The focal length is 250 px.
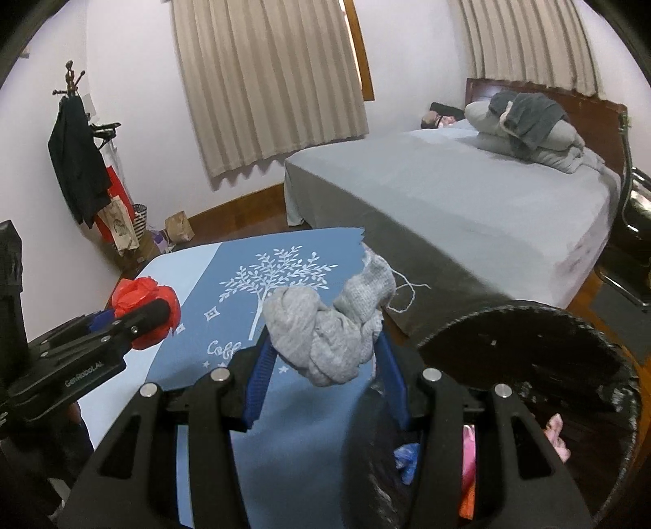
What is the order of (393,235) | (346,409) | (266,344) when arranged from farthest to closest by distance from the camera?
(393,235) > (346,409) > (266,344)

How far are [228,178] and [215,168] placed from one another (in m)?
0.168

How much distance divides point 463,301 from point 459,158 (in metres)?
0.882

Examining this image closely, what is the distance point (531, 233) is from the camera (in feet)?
1.417

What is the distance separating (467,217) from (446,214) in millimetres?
59

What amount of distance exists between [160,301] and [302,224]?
165.3 centimetres

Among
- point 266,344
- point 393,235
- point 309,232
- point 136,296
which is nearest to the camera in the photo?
point 266,344

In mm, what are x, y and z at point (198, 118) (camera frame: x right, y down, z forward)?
(-1050, -1218, 1564)

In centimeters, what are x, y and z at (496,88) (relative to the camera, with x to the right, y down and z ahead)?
(161.8, -172.5, 149.7)

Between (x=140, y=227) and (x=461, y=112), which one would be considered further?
(x=461, y=112)

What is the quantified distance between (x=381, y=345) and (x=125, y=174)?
2.426 m

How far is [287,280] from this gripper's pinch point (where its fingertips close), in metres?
0.287

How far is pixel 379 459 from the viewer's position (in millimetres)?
159

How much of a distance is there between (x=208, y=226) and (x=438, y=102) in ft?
9.533

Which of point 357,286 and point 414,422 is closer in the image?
point 414,422

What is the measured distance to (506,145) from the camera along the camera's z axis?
1.011 metres

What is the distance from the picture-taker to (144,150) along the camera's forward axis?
59.49 inches

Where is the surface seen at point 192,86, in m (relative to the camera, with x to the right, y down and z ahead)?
(-1.088, -1.464, 1.387)

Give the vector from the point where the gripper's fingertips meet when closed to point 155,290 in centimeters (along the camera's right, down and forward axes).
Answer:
(-13.0, -1.9, 2.4)

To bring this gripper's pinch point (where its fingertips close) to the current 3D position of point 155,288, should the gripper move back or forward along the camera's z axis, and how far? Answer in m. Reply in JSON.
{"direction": "forward", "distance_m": 0.026}

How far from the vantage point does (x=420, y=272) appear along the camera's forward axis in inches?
24.45

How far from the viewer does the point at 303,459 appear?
0.598 feet

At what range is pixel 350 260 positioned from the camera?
0.423m

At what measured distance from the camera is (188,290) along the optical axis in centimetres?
43.8

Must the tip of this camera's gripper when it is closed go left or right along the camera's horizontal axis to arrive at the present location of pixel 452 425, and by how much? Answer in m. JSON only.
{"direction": "right", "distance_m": 0.032}

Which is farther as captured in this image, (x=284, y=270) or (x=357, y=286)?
(x=284, y=270)

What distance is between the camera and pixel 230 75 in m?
1.463
